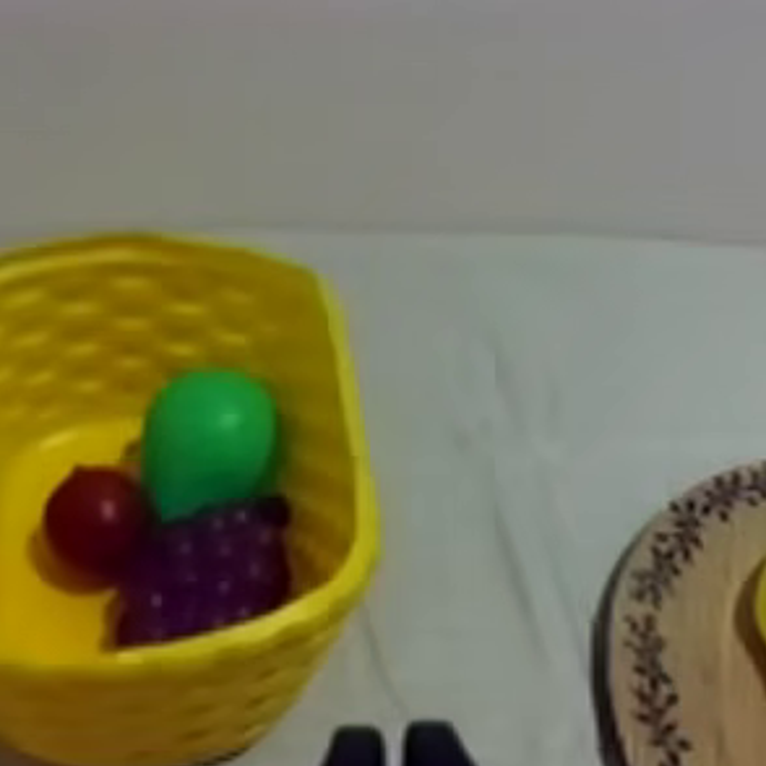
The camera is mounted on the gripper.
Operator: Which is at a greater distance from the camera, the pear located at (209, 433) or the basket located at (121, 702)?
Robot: pear
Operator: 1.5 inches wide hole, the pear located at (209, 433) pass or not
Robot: No
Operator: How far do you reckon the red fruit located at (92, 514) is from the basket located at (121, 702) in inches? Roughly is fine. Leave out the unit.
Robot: 5
